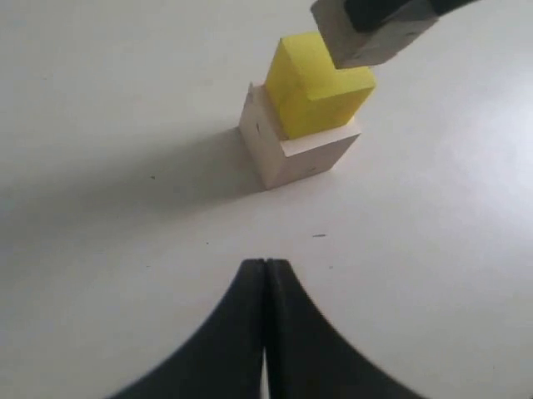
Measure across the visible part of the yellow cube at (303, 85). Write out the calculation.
Actual size ≈ 8.0 cm
Endpoints: (272, 63), (350, 118)
Size in pixels = √((350 - 272)² + (118 - 63)²) = 95 px
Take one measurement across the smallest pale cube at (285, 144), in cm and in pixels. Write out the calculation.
Actual size ≈ 10.5 cm
Endpoints: (239, 127), (335, 162)
Size in pixels = √((335 - 239)² + (162 - 127)²) = 102 px
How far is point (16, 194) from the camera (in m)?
0.364
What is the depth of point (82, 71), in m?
0.427
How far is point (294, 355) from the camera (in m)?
0.071
